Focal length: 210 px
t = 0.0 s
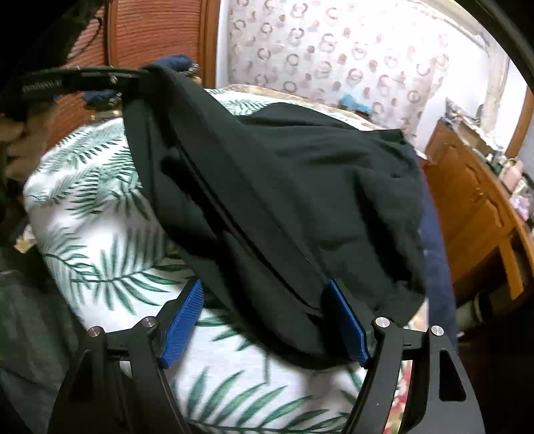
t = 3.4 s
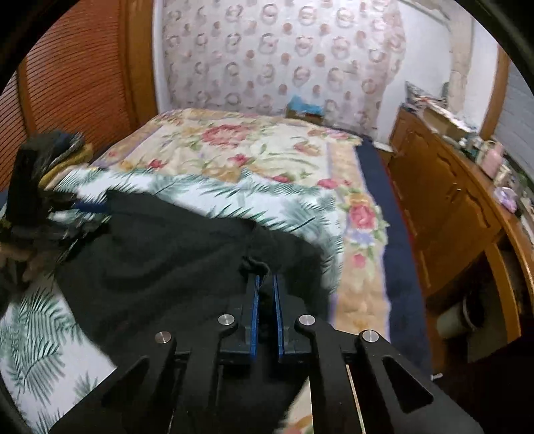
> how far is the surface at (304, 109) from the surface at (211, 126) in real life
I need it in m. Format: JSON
{"result_m": 0.93}
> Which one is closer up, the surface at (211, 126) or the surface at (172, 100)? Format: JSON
{"result": "surface at (211, 126)"}
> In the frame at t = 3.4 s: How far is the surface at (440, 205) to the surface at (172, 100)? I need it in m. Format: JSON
{"result_m": 2.57}
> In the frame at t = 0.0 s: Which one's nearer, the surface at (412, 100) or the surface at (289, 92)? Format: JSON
{"result": "surface at (412, 100)"}
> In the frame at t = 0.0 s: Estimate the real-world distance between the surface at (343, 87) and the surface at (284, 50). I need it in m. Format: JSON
{"result_m": 0.70}
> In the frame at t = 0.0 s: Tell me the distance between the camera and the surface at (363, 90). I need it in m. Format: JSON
{"result_m": 1.52}
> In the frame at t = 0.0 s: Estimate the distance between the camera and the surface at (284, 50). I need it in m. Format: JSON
{"result_m": 1.48}
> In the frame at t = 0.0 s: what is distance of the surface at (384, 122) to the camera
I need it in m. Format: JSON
{"result_m": 1.63}
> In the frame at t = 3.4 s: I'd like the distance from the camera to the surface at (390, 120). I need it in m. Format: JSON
{"result_m": 1.55}
